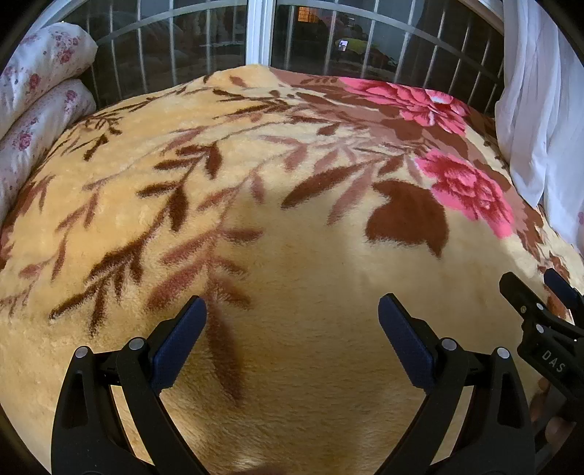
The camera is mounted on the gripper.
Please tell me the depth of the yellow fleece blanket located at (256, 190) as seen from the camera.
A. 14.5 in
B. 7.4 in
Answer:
B. 7.4 in
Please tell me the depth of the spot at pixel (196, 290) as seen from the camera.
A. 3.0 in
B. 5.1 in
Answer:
B. 5.1 in
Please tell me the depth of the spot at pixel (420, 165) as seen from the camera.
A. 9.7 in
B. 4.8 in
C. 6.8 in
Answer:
A. 9.7 in
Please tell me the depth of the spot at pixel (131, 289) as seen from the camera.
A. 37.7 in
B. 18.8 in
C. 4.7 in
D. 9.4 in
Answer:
C. 4.7 in
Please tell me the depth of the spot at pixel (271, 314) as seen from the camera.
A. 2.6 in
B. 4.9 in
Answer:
B. 4.9 in
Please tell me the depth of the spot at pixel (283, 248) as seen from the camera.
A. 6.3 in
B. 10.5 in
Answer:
A. 6.3 in
